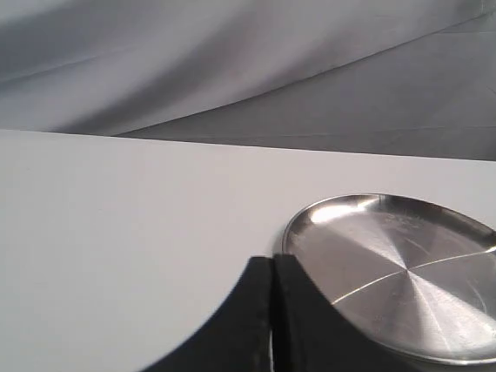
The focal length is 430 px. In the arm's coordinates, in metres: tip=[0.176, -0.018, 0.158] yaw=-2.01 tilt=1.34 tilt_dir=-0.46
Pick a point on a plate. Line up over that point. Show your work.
Plate: at (418, 274)
Spot straight below the gripper: below the image
Error right in the image ≈ 0.168 m
Error up in the image ≈ 0.233 m
Image right, in the arm's axes = (cos(yaw), sin(yaw)) = (cos(-2.01), sin(-2.01)) = (-0.425, -0.905)
Image up, in the arm's axes = (-sin(yaw), cos(yaw)) = (0.905, -0.425)
Move = error right × image right + error up × image up = 0.168 × (-0.425, -0.905) + 0.233 × (0.905, -0.425) = (0.139, -0.251) m
Goal = tip + move = (0.176, -0.018) + (0.139, -0.251) = (0.315, -0.269) m
Length of the move = √(0.139² + (-0.251)²) = 0.287 m
Lined up before the move (within 0.02 m)? 0.287 ≥ 0.02, so no
